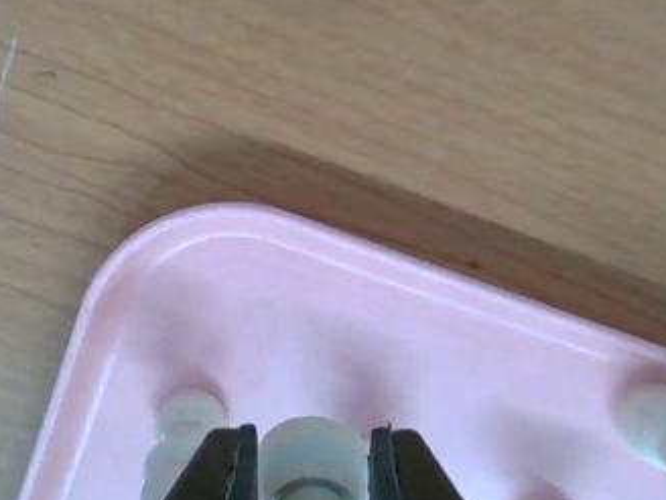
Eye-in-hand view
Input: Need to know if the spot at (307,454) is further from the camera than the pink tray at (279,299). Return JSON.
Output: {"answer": false}
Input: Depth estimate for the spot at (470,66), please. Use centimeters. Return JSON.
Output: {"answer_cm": 18}
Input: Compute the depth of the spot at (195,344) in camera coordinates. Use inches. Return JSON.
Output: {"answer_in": 7}
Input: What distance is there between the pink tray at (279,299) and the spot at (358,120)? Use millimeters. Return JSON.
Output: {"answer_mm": 45}
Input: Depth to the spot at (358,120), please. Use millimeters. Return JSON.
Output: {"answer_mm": 178}
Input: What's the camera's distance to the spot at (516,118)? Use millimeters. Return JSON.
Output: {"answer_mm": 180}
